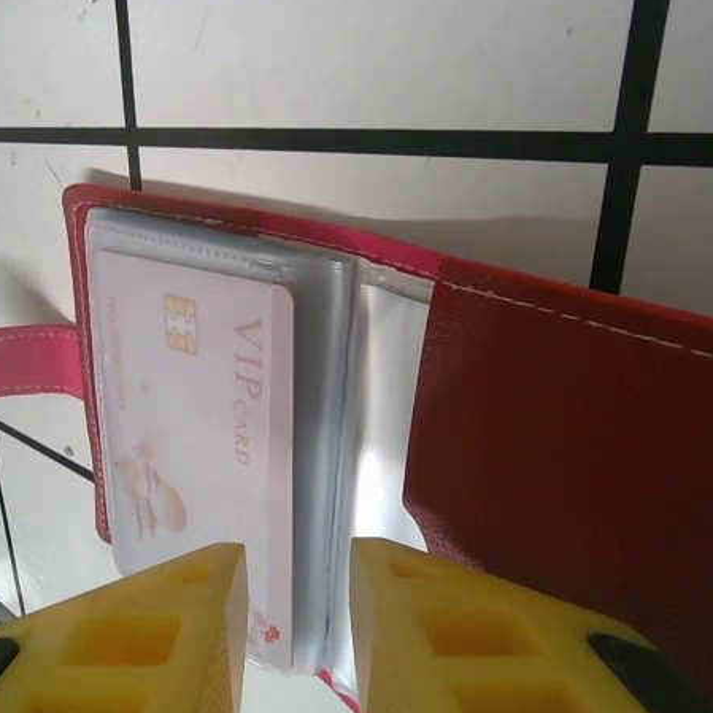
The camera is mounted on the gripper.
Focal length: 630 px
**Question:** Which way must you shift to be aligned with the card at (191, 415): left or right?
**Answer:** left

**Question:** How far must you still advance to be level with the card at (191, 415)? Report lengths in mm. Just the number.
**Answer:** 41

